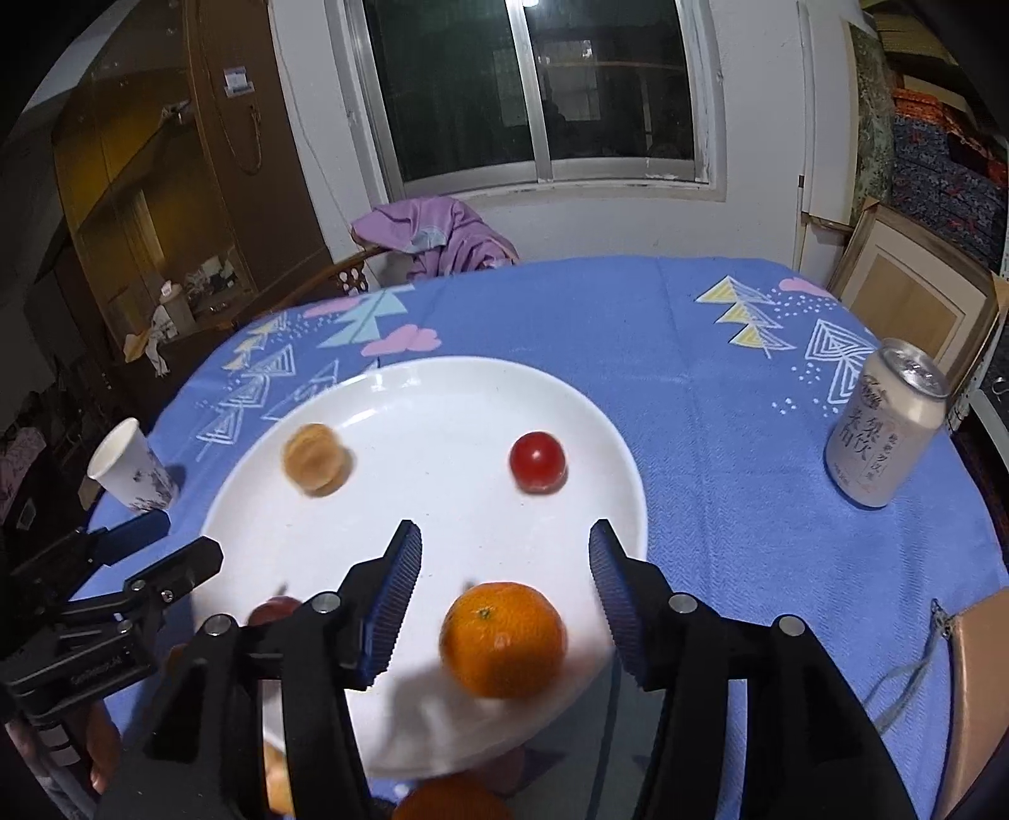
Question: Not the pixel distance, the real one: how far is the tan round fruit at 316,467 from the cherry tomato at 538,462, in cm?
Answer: 13.3 centimeters

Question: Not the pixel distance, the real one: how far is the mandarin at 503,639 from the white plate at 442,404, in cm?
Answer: 18.0 centimeters

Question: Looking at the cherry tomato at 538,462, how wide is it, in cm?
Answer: 2.9 centimeters

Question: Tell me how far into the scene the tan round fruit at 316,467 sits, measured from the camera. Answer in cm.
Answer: 21.5 centimeters

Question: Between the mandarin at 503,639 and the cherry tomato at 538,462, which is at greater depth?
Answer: the cherry tomato

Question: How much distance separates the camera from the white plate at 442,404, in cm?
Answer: 26.8 centimeters

